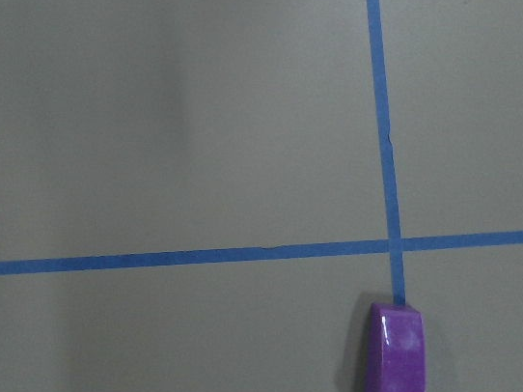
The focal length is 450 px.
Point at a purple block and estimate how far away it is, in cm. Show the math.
Location: (397, 348)
Endpoints: (369, 350), (424, 350)
Size in pixels = 424 - 369 = 55 px
Real size ≈ 3.8 cm
Distance from the camera = focal length · real size / size in pixels = 450 · 3.8 / 55 = 31.1 cm
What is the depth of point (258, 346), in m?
0.339
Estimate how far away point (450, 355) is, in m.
0.341
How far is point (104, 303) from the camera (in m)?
0.338
